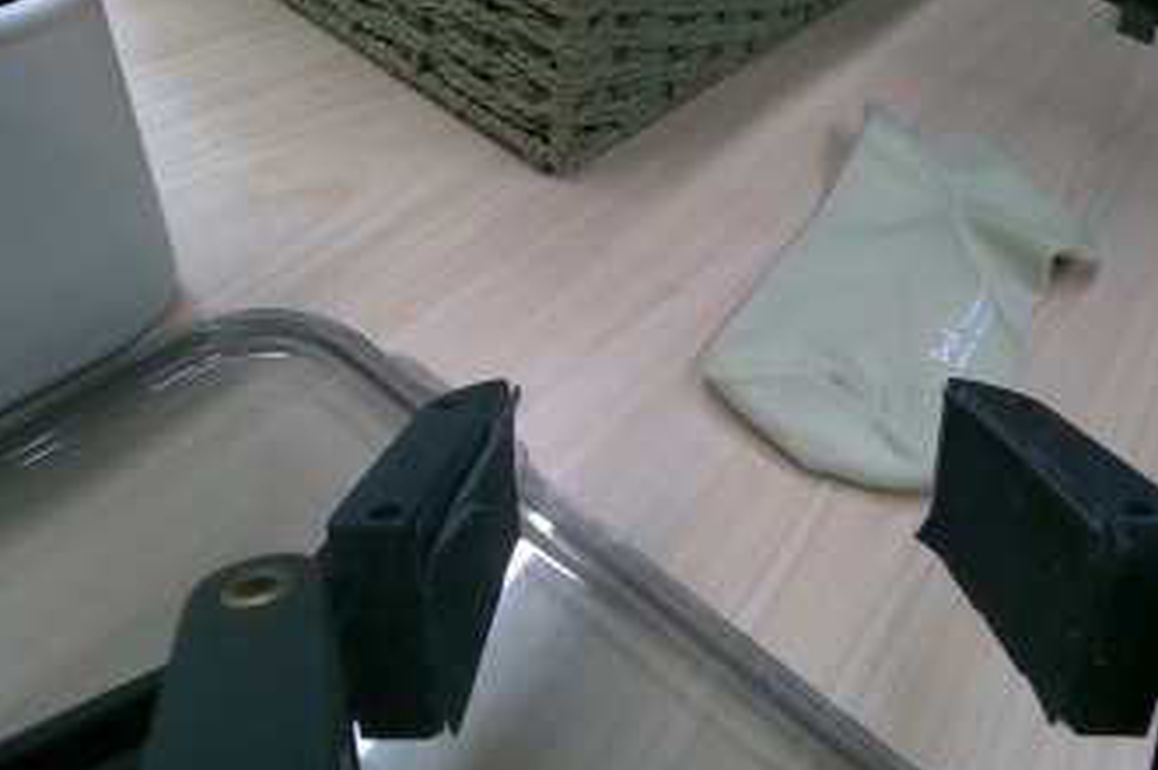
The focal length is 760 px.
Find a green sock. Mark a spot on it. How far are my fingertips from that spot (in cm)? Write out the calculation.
Where the fingertips would meet: at (720, 435), depth ≈ 11.4 cm
Green sock: at (893, 316), depth ≈ 22.3 cm
Ahead = object depth − fingertip depth = 22.3 − 11.4 = 10.9 cm
Right of the fingertips ≈ 6.0 cm
Down from the fingertips ≈ -2.8 cm
Straight-line distance = √(ahead² + right² + down²) = √(10.9² + 6.0² + (-2.8)²) = 12.8 cm
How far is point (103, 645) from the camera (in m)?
0.128
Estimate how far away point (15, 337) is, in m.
0.139
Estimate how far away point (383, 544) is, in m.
0.068
